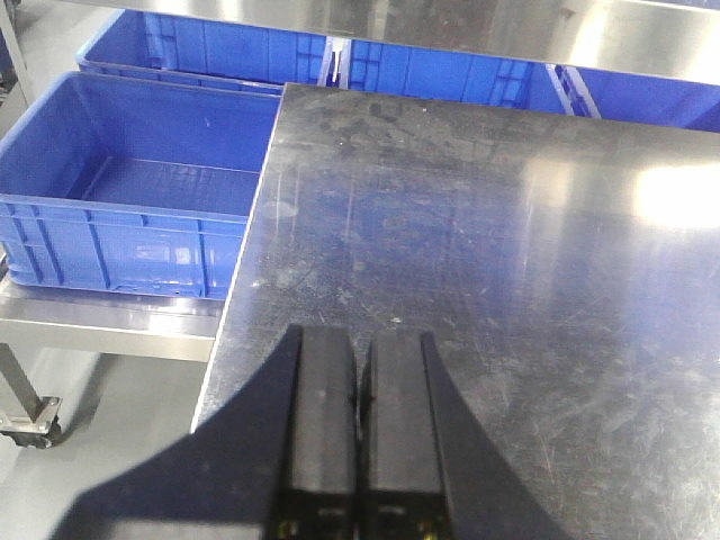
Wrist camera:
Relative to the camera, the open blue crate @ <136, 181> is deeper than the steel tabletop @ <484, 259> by 64.5 centimetres.
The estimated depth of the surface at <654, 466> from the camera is 27.0 centimetres.
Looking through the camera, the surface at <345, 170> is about 41.4 centimetres away.
